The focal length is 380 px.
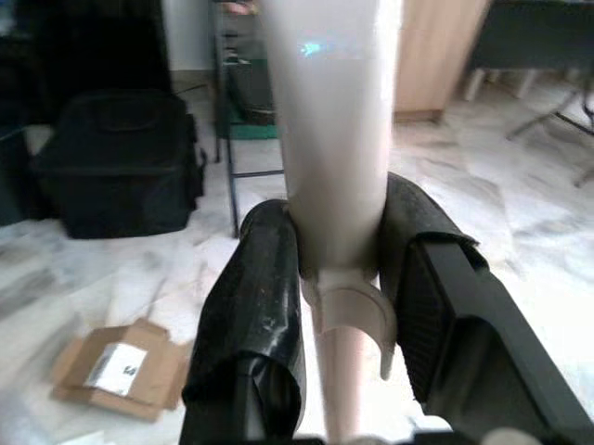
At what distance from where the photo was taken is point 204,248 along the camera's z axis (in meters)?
1.065

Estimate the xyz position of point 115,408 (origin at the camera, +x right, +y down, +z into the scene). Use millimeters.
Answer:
(-346, 359, 705)

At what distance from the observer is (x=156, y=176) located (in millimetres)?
933

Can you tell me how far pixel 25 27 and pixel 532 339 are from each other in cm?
126.4

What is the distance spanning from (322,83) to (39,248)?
117.4 cm

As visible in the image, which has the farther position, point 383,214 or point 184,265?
point 184,265

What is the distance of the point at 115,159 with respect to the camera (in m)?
0.924

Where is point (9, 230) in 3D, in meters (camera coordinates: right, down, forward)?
(-0.800, 0.036, 1.037)

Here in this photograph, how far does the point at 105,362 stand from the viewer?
0.749 m

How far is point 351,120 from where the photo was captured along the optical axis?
0.066 m

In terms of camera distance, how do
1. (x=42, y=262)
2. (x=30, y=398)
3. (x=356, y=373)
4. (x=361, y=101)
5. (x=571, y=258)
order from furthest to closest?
(x=571, y=258)
(x=42, y=262)
(x=30, y=398)
(x=356, y=373)
(x=361, y=101)

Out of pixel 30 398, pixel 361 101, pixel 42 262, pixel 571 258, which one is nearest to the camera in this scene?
pixel 361 101

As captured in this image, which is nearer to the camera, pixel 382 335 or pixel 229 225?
pixel 382 335

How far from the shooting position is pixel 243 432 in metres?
0.078

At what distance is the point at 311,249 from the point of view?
0.082 metres

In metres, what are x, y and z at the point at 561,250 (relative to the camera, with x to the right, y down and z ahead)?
(0.861, 0.110, 1.236)

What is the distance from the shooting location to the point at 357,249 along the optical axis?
0.262 ft

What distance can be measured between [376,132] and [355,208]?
0.015 m

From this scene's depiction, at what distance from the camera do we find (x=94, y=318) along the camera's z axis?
34.50 inches

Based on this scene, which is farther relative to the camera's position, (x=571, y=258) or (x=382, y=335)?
(x=571, y=258)

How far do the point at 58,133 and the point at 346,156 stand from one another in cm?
113.6

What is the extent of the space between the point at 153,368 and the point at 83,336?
0.665 feet

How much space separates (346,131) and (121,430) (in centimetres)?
84.0
